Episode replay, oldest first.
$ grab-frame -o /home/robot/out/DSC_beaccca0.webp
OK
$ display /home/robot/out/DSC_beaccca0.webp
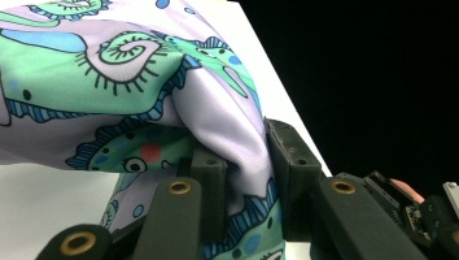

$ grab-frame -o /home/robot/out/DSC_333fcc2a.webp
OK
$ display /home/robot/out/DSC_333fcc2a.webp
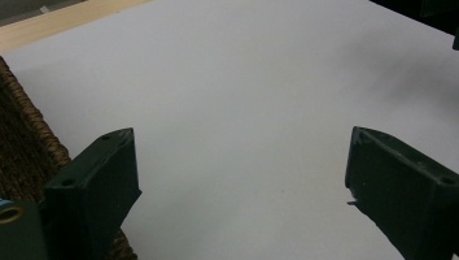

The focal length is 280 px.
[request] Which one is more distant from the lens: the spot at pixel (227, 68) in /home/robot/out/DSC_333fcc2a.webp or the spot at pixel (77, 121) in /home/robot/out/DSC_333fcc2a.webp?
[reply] spot at pixel (227, 68) in /home/robot/out/DSC_333fcc2a.webp
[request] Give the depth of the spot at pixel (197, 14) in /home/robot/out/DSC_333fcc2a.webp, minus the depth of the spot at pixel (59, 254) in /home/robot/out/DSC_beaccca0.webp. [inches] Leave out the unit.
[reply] 15.6
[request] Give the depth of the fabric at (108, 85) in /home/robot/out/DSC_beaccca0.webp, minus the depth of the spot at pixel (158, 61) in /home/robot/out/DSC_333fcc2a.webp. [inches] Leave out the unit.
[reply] -11.3
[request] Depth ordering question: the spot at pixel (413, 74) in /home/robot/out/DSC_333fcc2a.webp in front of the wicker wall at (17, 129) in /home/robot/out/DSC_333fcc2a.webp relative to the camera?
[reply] no
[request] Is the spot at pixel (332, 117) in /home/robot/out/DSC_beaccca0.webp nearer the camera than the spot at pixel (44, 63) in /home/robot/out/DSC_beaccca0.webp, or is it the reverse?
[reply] spot at pixel (44, 63) in /home/robot/out/DSC_beaccca0.webp
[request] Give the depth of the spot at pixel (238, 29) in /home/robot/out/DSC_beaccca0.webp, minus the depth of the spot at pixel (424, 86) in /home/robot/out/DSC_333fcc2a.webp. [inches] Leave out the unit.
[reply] 4.9
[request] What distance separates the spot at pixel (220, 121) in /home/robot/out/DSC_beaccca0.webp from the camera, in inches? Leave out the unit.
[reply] 3.2
